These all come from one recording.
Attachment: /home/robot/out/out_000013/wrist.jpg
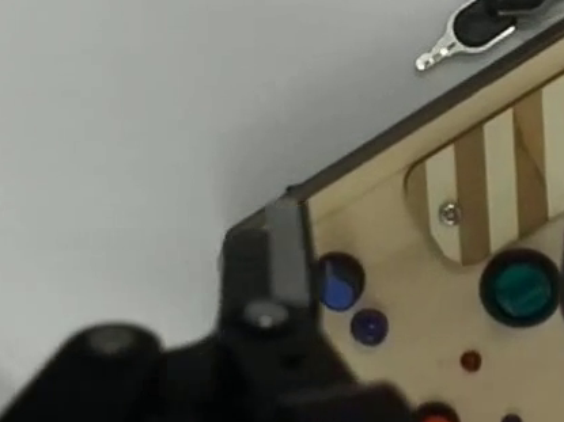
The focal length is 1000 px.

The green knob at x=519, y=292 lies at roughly 0.280 m from the camera.
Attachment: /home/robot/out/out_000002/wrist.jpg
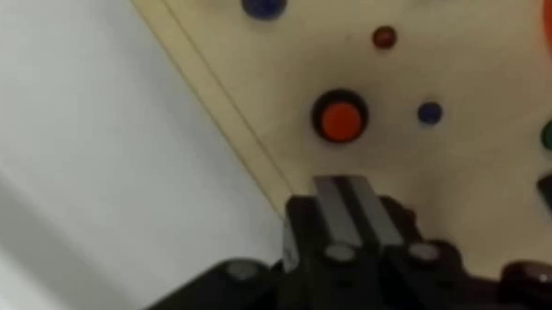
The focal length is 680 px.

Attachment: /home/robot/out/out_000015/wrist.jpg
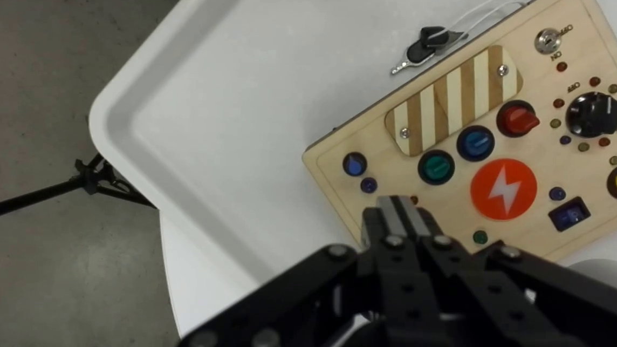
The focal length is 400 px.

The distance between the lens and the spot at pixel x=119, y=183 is 0.976 m.
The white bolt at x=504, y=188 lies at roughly 0.243 m from the camera.
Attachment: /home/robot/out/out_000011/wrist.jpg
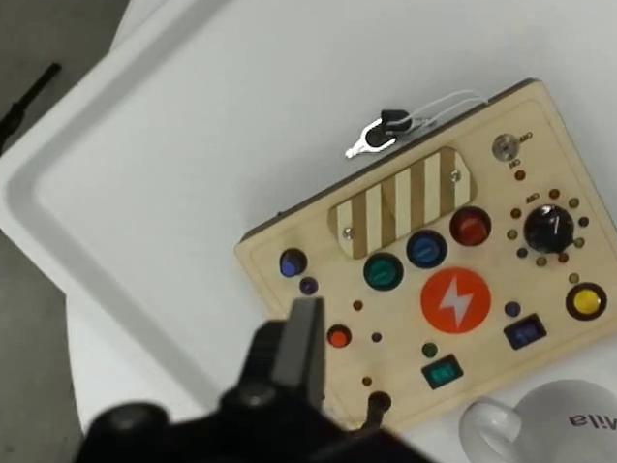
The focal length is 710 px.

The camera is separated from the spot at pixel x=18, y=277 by 1.345 m.
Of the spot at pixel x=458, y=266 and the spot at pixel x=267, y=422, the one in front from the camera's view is the spot at pixel x=267, y=422.
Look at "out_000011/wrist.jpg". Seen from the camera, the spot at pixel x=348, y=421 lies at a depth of 0.424 m.
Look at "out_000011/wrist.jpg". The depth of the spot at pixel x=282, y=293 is 0.414 m.
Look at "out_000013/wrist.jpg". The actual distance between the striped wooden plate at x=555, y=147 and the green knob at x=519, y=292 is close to 0.041 m.
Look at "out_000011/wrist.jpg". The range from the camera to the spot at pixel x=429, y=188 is 0.380 m.
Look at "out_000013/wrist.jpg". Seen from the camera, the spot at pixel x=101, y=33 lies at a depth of 0.308 m.
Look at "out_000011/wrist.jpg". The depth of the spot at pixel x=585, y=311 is 0.384 m.
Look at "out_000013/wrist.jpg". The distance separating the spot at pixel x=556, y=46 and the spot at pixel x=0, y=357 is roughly 0.201 m.
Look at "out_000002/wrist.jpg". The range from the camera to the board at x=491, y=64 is 0.166 m.
